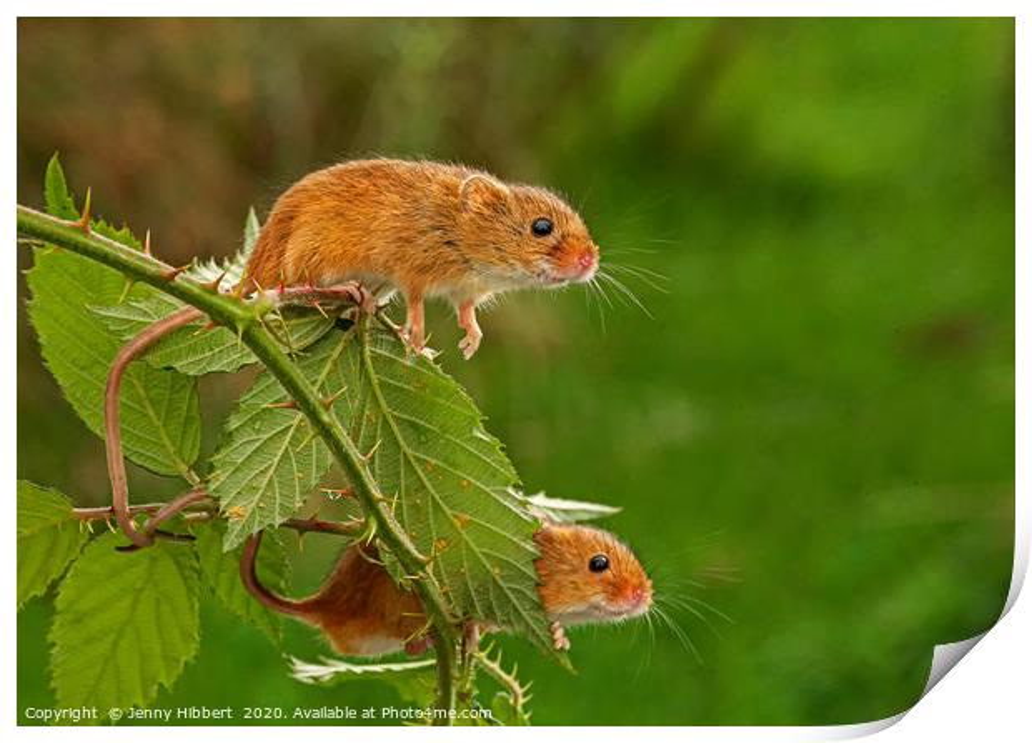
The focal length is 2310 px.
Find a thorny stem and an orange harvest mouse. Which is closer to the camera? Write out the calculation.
Thorny stem: pixel (297, 390), depth: about 34.7 cm
Orange harvest mouse: pixel (400, 615), depth: about 39.1 cm
Depths: 34.7 < 39.1
Closer: thorny stem
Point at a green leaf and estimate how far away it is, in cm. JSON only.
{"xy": [403, 468], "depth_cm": 36.9}
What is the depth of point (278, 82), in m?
0.511
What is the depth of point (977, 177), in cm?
50.1
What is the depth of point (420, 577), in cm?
35.4
